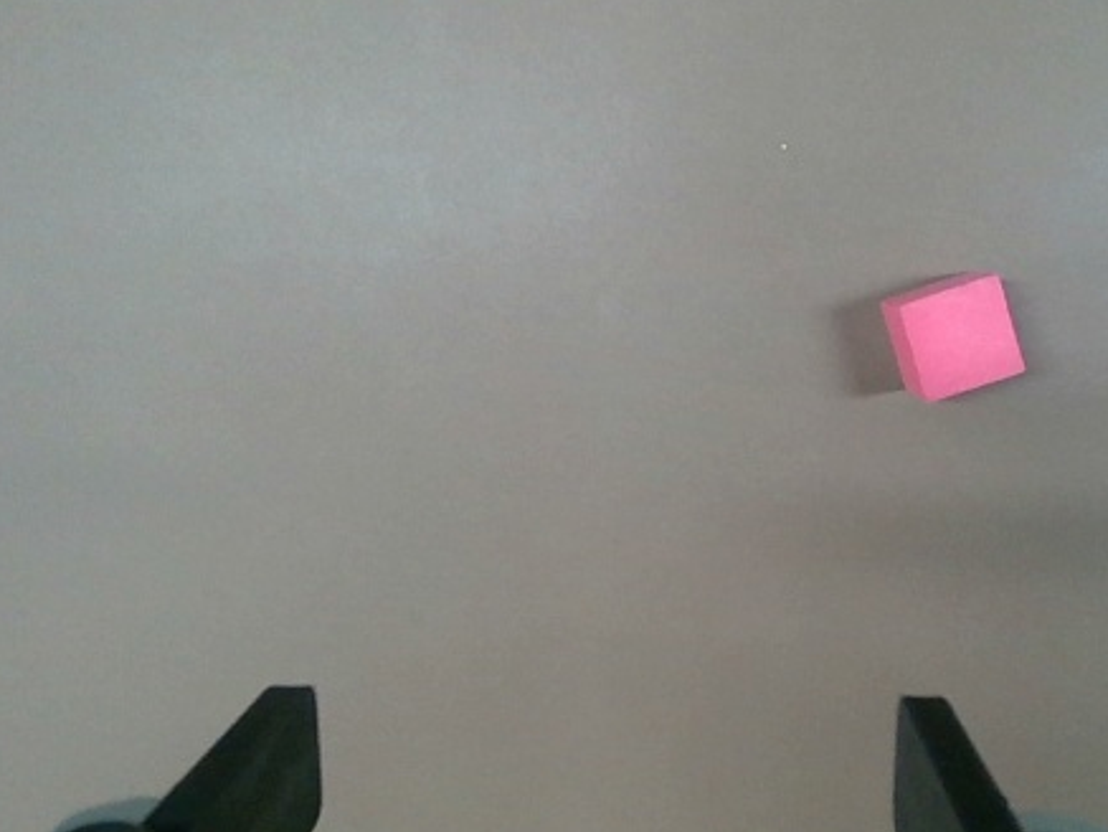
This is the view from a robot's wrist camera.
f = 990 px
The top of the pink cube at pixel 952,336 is 5.7 centimeters above the table.
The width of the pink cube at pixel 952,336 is 6.7 centimeters.
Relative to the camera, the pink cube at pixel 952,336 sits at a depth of 56.5 centimeters.
